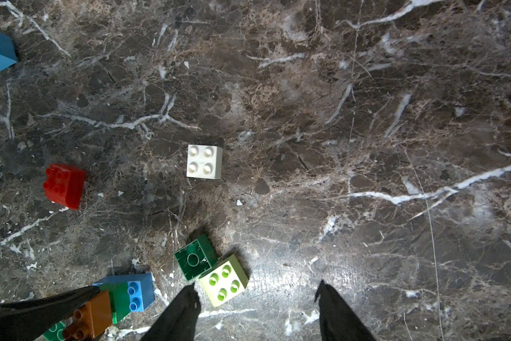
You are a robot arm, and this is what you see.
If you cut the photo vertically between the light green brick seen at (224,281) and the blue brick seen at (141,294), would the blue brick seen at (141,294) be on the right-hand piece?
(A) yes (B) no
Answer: (B)
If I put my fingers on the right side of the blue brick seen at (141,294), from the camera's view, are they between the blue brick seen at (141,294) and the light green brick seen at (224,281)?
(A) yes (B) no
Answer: (A)
